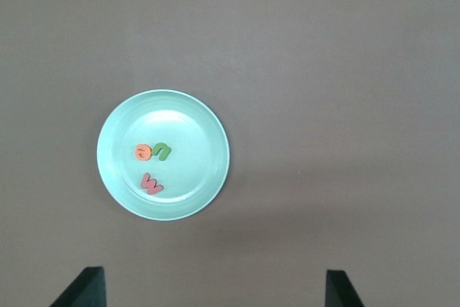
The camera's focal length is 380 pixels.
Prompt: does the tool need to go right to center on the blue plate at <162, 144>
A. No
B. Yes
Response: A

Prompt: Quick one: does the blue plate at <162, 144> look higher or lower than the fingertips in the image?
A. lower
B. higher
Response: B

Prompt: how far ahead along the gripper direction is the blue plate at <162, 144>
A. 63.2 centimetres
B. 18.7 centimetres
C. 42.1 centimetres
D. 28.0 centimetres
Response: C

